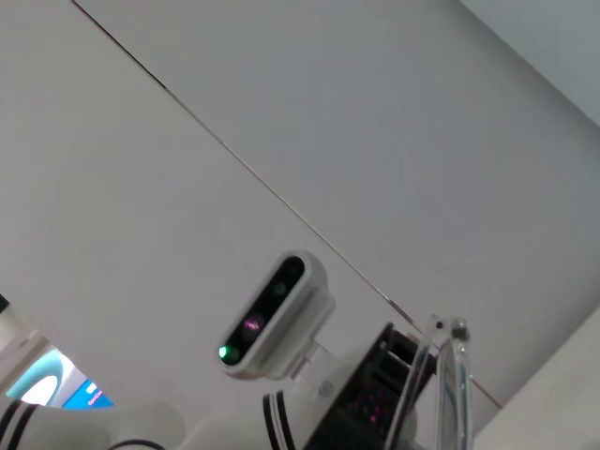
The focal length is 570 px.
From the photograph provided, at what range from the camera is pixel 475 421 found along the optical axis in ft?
2.588

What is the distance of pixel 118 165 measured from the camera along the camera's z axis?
780 millimetres

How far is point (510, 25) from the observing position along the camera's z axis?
705 millimetres

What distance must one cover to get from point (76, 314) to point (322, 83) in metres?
0.466

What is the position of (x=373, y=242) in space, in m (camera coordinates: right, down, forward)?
(0.092, 0.022, 0.778)

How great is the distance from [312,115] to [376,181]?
12.4cm

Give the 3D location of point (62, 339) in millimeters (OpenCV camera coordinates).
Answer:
(-340, 158, 799)

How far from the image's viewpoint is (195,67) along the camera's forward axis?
0.768 m

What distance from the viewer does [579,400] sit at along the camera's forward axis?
2.110ft

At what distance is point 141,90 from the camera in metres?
0.772

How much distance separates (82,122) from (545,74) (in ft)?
2.019

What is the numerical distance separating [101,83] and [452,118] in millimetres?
474

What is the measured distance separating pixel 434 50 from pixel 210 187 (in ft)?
1.158

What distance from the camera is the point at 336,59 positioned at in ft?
2.504

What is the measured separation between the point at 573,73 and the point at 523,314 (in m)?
0.318

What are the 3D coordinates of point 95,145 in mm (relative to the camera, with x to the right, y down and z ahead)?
(-288, -110, 779)

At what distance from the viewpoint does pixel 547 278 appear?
0.775 meters

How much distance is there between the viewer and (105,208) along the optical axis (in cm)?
78.5
